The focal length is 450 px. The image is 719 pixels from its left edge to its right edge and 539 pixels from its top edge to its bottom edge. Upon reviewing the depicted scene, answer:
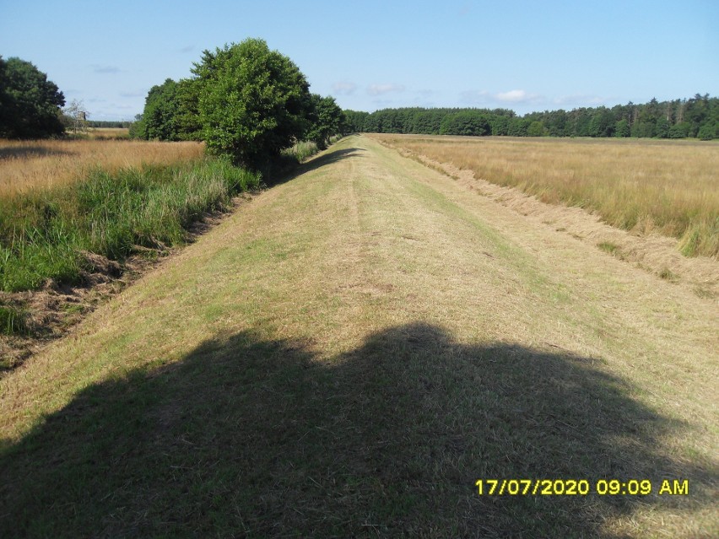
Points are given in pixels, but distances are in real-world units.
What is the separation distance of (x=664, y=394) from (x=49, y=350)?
22.2 ft

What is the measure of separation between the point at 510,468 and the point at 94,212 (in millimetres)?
9514

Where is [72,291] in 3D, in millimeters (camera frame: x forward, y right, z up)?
(7008, -4469, -341)

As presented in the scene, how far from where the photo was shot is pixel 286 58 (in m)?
23.4

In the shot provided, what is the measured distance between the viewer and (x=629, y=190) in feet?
44.2

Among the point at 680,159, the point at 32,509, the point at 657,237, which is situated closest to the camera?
the point at 32,509

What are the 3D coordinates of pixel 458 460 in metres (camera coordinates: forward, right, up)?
(2.96, 0.65, -1.25)

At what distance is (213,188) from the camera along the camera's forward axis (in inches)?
567

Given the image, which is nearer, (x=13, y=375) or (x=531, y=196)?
(x=13, y=375)

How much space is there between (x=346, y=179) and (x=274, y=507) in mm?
15372

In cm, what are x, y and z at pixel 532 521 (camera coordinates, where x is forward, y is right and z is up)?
(252, 96, -141)

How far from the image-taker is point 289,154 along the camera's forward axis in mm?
28719

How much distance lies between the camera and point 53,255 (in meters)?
7.26

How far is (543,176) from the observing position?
734 inches

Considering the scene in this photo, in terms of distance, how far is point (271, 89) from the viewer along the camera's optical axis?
18953mm

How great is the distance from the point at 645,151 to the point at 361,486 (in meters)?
47.0

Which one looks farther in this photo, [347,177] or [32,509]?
[347,177]

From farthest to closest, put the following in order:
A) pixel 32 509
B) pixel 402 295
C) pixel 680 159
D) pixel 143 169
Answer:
pixel 680 159, pixel 143 169, pixel 402 295, pixel 32 509

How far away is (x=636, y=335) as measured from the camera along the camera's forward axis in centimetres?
607

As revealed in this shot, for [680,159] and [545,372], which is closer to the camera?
[545,372]

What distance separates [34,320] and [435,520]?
18.8ft

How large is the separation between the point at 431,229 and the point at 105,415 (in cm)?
757

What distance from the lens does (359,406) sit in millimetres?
3564
